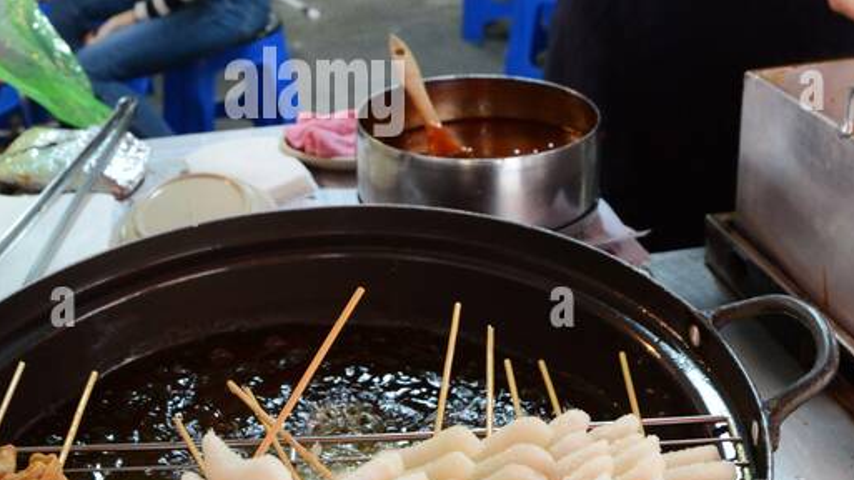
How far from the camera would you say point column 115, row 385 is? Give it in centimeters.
The camera's distance to point column 115, row 385 comes out to 82.7 centimeters.
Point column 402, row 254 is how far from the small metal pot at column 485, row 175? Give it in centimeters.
The real-world distance between the small metal pot at column 485, row 175 and point column 402, row 254 is approximately 8.1 centimeters.
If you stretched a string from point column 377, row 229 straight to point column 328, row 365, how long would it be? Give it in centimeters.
As the crow flies, point column 377, row 229 to point column 328, row 365 is 9.1 centimeters.
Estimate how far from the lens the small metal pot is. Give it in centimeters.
The small metal pot is at a depth of 90.0 centimeters.
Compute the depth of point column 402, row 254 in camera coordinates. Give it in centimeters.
Relative to the camera, point column 402, row 254 sits at a depth of 86.4 centimeters.
